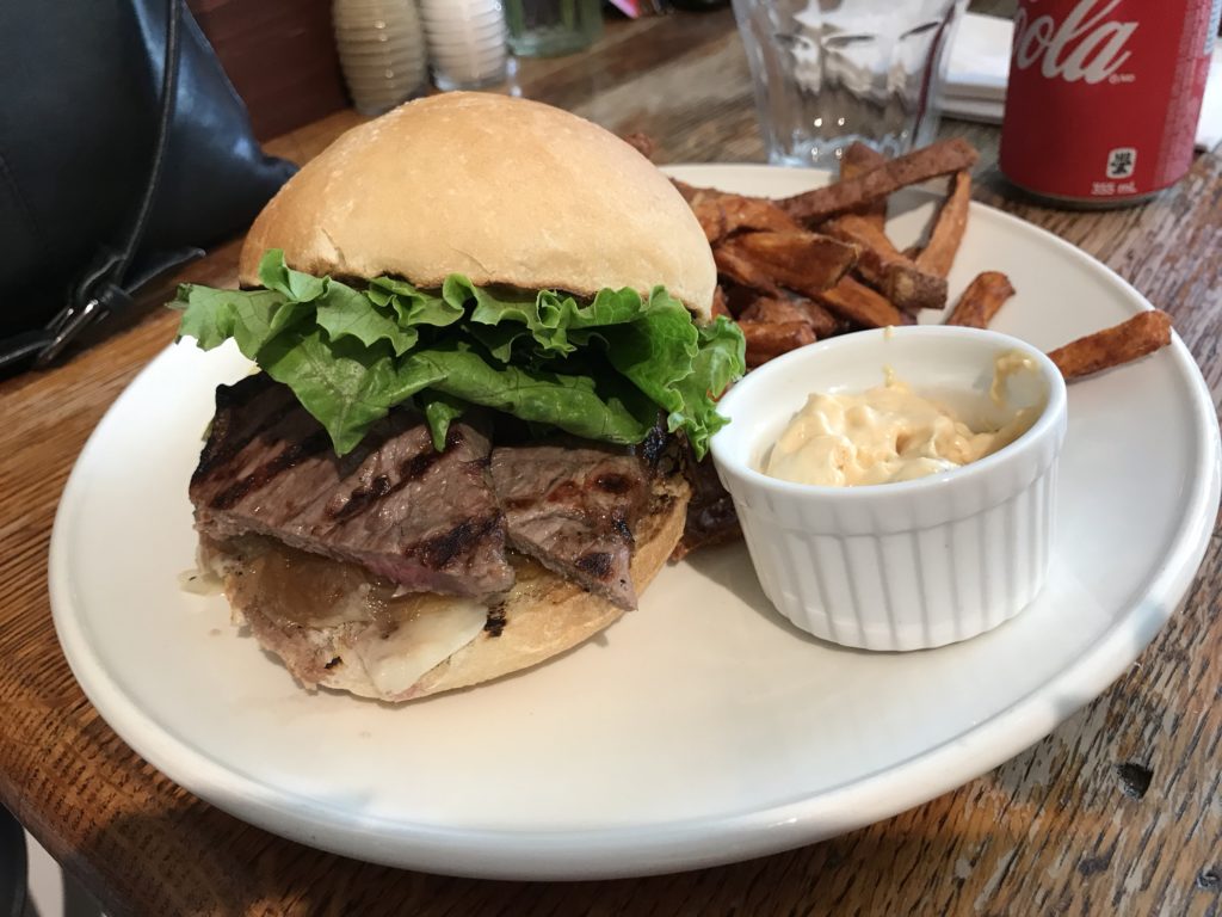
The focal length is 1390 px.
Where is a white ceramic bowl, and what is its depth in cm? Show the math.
Location: (905, 524)
Opposite edges: (726, 488), (1051, 503)
Size in the image = sqrt((1051 - 726)**2 + (503 - 488)**2) = 325 px
Actual size ~ 7.1 cm
Distance = focal length * actual size / size in the image = 1390 * 7.1 / 325 = 30.4 cm
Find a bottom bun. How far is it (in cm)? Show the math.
Location: (419, 626)
Opposite edges: (240, 622), (643, 590)
Size in the image = sqrt((643 - 240)**2 + (622 - 590)**2) = 404 px
Actual size ~ 9.1 cm
Distance = focal length * actual size / size in the image = 1390 * 9.1 / 404 = 31.3 cm
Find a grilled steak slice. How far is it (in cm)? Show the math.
Location: (355, 492)
Opposite edges: (205, 445), (504, 539)
Size in the image = sqrt((504 - 205)**2 + (539 - 445)**2) = 313 px
Actual size ~ 7.0 cm
Distance = focal length * actual size / size in the image = 1390 * 7.0 / 313 = 31.1 cm
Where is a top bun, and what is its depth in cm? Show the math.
Location: (486, 207)
Opposite edges: (281, 192), (695, 217)
Size in the image = sqrt((695 - 281)**2 + (217 - 192)**2) = 415 px
Actual size ~ 9.4 cm
Distance = focal length * actual size / size in the image = 1390 * 9.4 / 415 = 31.5 cm
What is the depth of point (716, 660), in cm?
31.7
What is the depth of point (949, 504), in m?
0.289
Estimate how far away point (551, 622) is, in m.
0.311
